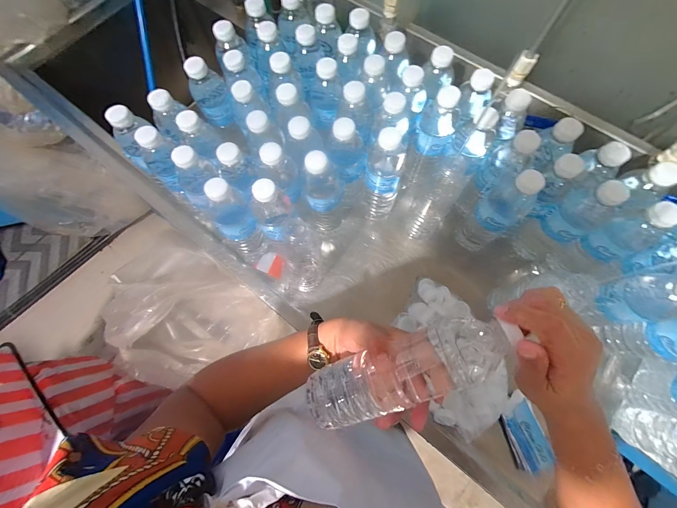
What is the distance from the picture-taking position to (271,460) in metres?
0.24

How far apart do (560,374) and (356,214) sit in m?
0.44

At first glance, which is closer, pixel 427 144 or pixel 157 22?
pixel 427 144

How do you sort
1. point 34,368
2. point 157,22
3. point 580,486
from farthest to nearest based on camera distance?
point 157,22 → point 34,368 → point 580,486

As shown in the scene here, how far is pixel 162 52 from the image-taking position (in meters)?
0.91

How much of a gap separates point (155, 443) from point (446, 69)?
590 millimetres

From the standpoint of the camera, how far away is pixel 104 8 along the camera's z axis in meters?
0.85

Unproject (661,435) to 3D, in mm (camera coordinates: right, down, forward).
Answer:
(511, 287, 461)

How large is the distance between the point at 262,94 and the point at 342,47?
15.4 cm

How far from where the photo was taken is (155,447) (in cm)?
24.3

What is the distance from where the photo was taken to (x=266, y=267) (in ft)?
1.84

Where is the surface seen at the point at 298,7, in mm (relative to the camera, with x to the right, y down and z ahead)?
(-70, -429, 506)

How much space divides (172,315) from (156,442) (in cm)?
92.9

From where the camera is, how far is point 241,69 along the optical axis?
470 mm

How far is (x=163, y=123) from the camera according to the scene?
463 mm

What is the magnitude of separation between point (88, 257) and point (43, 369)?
96.6cm

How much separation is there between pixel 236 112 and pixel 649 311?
68.5 cm

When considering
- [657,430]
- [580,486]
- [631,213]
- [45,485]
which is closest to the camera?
[45,485]

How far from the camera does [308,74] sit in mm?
509

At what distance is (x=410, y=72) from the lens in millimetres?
436

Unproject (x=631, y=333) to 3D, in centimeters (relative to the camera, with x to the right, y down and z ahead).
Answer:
(47.9, 13.1, 47.7)

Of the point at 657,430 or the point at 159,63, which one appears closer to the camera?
the point at 657,430

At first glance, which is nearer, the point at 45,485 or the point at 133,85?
the point at 45,485
